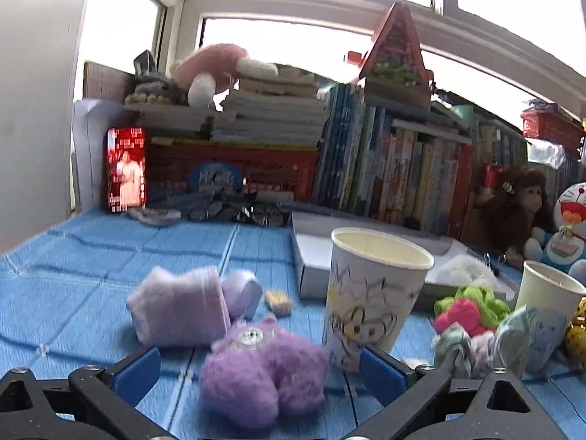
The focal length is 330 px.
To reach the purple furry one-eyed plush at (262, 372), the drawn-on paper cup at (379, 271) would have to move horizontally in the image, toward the left.
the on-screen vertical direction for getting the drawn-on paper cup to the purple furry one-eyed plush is down
